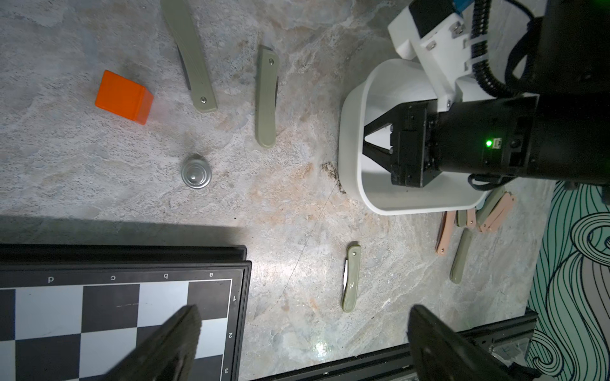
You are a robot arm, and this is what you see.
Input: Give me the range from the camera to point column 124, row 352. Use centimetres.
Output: 19.3 cm
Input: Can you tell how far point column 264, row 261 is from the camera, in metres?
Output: 0.273 m
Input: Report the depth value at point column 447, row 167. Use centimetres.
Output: 19.9 cm
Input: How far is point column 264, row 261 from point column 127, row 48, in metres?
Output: 0.246 m
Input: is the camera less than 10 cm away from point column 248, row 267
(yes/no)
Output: no
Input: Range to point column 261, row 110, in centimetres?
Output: 23.9 cm
